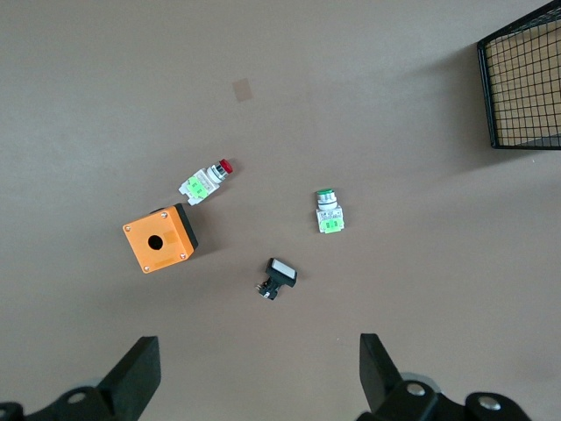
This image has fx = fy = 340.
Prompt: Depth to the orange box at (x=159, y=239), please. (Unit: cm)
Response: About 48.2 cm.

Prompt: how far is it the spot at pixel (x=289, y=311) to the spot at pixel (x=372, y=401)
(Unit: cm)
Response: That's roughly 45.4 cm.

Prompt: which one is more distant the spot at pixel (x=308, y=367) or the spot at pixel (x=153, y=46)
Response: The spot at pixel (x=308, y=367) is more distant.

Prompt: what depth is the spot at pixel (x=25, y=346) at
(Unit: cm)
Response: Looks like 58.5 cm.

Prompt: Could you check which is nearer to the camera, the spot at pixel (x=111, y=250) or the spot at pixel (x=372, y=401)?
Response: The spot at pixel (x=372, y=401).

